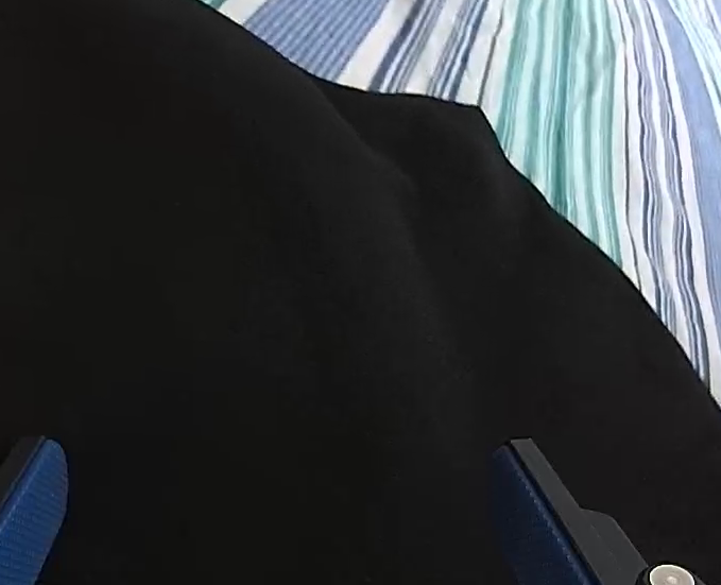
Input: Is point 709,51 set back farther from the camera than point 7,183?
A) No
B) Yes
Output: B) Yes
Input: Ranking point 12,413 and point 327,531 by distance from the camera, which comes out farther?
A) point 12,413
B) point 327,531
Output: B) point 327,531
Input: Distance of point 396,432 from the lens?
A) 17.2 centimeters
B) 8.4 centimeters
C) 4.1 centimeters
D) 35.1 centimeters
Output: A) 17.2 centimeters
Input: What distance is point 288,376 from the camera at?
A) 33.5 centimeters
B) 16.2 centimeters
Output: B) 16.2 centimeters
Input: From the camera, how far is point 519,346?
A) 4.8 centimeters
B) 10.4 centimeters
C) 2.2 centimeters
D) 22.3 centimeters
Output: D) 22.3 centimeters
